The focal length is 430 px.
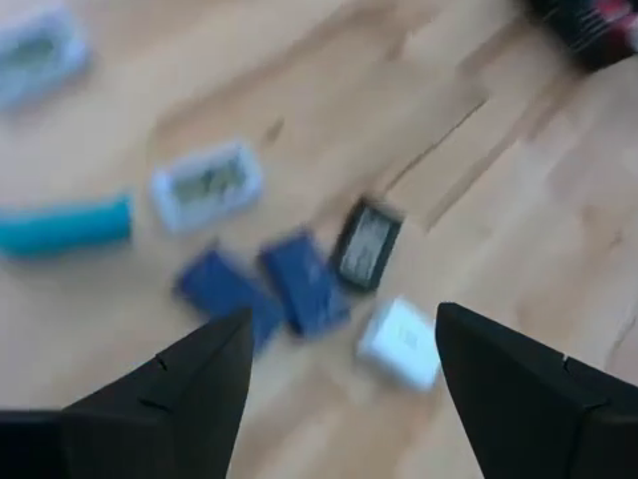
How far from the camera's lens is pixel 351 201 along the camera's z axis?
11.97 inches

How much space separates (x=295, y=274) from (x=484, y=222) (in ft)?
0.58

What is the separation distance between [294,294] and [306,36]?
0.681 feet

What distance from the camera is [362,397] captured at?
26.3 centimetres

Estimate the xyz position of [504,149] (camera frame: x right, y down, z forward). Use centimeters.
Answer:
(16.2, -7.8, 38.0)

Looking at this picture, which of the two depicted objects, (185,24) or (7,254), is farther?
(185,24)

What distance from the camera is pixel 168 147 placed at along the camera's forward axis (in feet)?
0.87

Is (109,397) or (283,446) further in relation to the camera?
(283,446)

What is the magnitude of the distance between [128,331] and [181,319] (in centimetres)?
2.8

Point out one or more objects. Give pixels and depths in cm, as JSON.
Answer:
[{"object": "white block", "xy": [399, 345], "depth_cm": 25.1}, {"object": "teal bar", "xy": [60, 226], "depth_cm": 19.7}]

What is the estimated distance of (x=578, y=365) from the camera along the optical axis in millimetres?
72

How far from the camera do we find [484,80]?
1.306 ft

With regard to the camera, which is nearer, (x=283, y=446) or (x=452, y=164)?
(x=283, y=446)

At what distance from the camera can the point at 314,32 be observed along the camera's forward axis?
339 millimetres

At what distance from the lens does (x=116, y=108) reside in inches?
10.25

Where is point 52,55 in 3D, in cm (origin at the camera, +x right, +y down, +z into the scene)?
(-15.2, -10.5, 24.1)

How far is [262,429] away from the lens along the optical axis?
237mm

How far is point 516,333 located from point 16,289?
231 millimetres
